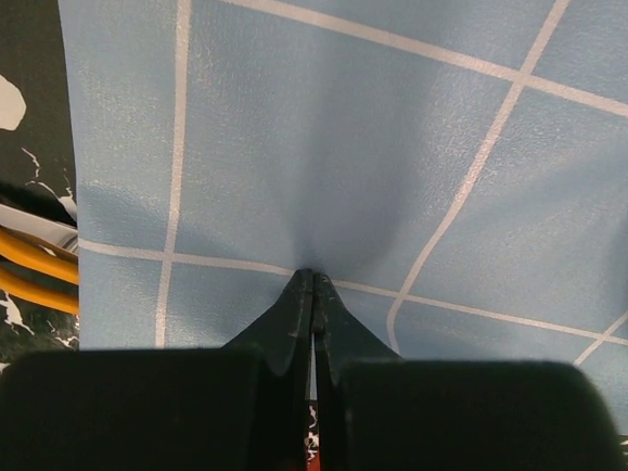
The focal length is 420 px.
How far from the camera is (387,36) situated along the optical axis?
101 mm

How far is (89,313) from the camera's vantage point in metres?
0.152

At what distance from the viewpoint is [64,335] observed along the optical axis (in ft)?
0.597

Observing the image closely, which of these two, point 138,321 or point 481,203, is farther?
point 138,321

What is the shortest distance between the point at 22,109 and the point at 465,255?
0.141m

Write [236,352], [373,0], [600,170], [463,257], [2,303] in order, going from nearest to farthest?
[236,352], [373,0], [600,170], [463,257], [2,303]

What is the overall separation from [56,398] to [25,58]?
0.111 metres

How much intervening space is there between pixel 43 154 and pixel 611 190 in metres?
0.170

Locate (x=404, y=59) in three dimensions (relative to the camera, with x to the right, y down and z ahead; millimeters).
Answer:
(22, -44, 104)

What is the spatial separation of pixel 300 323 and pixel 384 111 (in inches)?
2.34

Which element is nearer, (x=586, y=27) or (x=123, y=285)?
(x=586, y=27)

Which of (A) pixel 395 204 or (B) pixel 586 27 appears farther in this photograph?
(A) pixel 395 204

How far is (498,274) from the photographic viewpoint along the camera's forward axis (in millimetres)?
145

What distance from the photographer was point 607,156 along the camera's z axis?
117mm

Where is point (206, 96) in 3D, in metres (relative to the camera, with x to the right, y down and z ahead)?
(-0.028, -0.037, 0.110)

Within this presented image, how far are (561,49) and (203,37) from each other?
0.087 metres

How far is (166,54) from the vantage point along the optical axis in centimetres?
10.4

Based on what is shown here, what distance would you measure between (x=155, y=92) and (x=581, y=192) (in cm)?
12.5

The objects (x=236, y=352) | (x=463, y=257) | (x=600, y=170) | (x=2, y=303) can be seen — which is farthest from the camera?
(x=2, y=303)

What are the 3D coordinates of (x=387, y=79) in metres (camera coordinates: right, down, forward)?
(0.019, -0.040, 0.107)

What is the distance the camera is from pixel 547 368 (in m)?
0.034

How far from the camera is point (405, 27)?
0.099m

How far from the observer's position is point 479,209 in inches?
5.12
